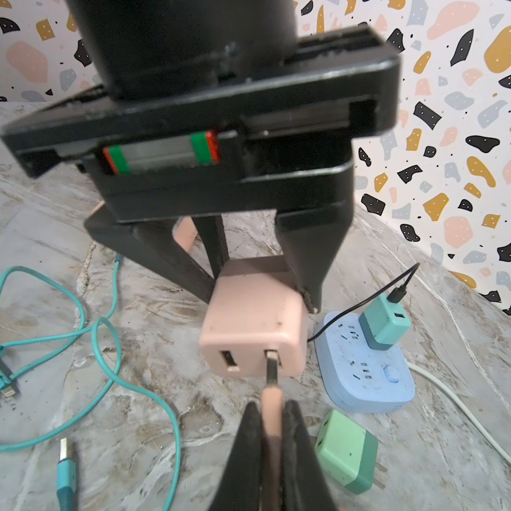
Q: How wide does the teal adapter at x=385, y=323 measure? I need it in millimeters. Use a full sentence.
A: In reality, the teal adapter at x=385, y=323 is 53 millimeters wide.
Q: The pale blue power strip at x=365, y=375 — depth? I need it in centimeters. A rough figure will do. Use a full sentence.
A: The distance between the lens and the pale blue power strip at x=365, y=375 is 29 centimeters.
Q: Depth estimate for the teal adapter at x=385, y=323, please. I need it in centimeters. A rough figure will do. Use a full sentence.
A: The distance between the lens and the teal adapter at x=385, y=323 is 29 centimeters.
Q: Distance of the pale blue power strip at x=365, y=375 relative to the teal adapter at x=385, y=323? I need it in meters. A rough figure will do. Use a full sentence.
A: As the crow flies, the teal adapter at x=385, y=323 to the pale blue power strip at x=365, y=375 is 0.05 meters.
